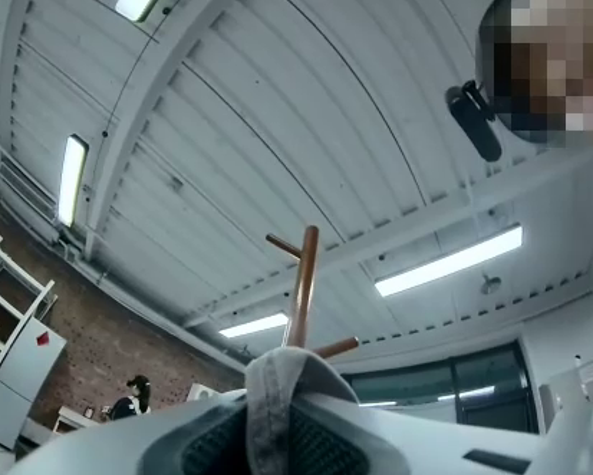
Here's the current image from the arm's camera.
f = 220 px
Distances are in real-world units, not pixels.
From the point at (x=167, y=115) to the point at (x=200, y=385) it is 3.3 m.
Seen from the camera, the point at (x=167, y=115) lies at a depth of 1.3 m.
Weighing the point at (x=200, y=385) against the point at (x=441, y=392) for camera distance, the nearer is the point at (x=441, y=392).
